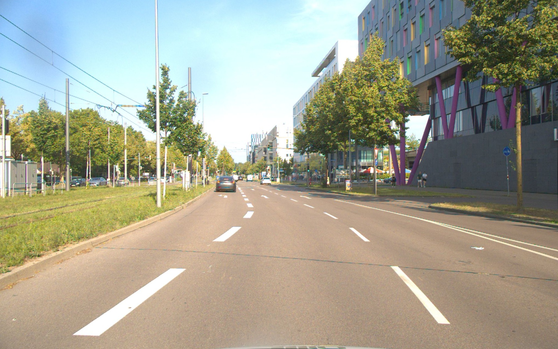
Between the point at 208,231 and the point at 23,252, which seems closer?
the point at 23,252

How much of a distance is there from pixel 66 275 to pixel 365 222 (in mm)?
9926

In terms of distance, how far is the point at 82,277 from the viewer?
6.62 metres

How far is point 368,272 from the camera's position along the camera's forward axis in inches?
281

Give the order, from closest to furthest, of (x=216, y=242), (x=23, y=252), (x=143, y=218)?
(x=23, y=252), (x=216, y=242), (x=143, y=218)

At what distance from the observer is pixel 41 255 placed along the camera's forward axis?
25.0 ft

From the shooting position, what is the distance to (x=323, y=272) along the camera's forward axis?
7.10 metres

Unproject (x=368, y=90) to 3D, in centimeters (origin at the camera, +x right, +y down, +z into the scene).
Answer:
(653, -594, 3613)

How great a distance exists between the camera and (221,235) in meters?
11.1

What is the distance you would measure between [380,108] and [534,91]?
12.9 m

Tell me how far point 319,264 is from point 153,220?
772 cm

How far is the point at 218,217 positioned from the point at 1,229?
622 centimetres

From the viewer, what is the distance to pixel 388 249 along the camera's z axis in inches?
359

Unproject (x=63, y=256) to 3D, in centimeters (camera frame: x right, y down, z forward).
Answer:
(-369, 135, 786)

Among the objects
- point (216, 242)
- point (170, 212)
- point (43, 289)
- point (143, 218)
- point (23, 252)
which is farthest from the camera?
point (170, 212)

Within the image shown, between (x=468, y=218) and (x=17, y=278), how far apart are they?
13.8 meters

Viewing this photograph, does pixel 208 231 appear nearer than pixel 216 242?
No

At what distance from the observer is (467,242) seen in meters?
10.1

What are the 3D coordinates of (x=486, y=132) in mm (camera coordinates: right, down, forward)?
(18014, -3316, 41761)

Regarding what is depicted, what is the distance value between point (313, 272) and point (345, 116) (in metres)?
34.2

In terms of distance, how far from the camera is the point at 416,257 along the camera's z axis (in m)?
8.44

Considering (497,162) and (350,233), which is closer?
(350,233)

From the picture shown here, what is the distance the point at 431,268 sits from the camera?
24.1 feet
